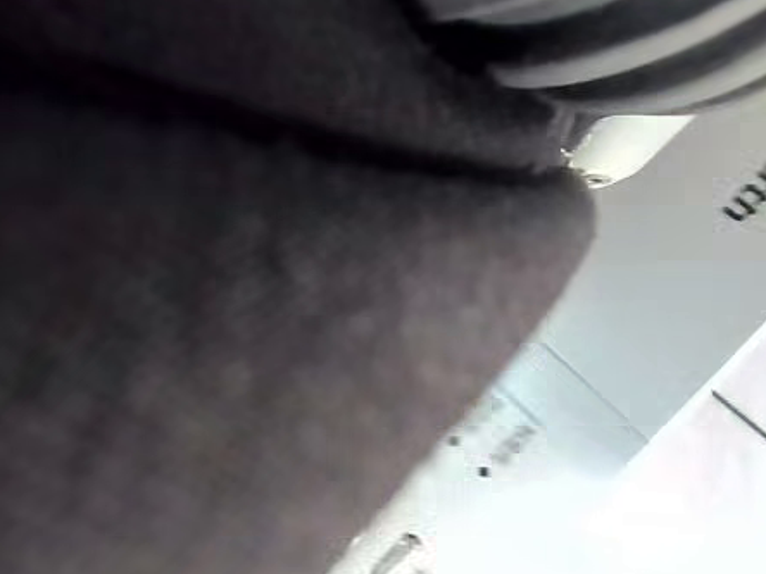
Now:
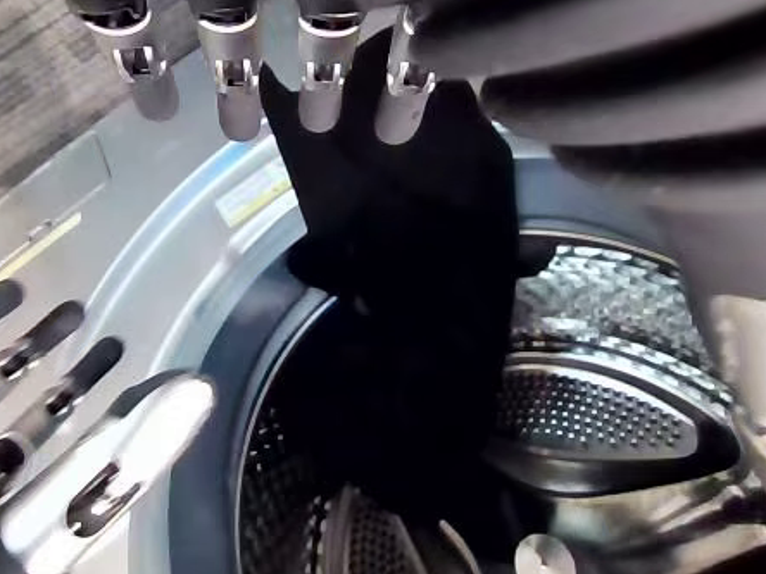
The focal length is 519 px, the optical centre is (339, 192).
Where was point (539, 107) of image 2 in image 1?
on the gripper
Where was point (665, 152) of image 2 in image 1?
on the gripper
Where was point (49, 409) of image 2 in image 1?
out of view
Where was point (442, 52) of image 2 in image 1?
on the gripper
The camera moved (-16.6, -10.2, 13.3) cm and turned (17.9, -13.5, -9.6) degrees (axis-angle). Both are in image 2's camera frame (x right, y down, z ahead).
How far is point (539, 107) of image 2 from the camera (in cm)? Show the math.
Match in image 1: it moves with the camera, so can't triangulate
Depth by eye ≈ 7.1 cm
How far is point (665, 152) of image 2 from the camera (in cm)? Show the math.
Match in image 1: it moves with the camera, so can't triangulate
Depth by eye ≈ 6.4 cm
